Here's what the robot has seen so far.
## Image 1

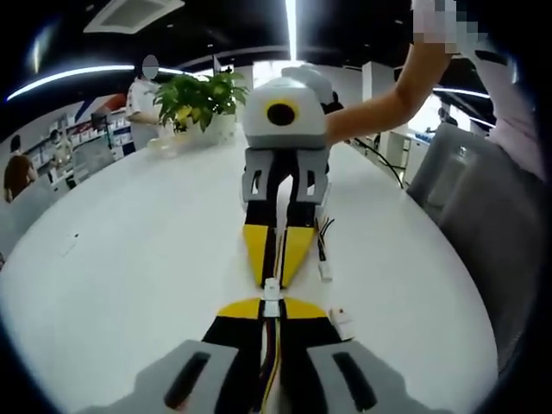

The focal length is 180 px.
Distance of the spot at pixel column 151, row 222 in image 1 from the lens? 215 mm.
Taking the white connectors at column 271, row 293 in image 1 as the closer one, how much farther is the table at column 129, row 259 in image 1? 33 mm.
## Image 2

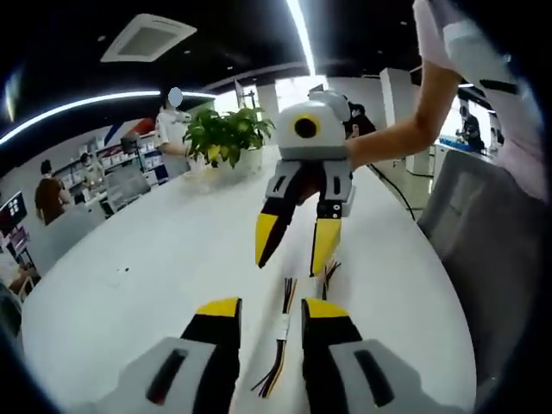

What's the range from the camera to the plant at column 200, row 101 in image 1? 496 mm.
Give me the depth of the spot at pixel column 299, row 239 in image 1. 139 mm.
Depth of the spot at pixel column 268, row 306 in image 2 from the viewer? 204 mm.
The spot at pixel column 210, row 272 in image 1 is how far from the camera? 148 mm.
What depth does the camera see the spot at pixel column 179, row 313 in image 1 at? 110 mm.
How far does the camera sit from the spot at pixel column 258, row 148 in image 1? 172 mm.
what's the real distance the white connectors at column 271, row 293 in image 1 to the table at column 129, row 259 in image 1 166 mm.
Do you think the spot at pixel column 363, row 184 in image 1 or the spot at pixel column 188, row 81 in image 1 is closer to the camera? The spot at pixel column 363, row 184 in image 1.
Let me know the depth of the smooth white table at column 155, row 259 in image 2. 319 mm.
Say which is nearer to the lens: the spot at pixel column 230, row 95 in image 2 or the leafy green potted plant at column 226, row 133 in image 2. The leafy green potted plant at column 226, row 133 in image 2.
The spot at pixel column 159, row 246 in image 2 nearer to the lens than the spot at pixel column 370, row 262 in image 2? No.
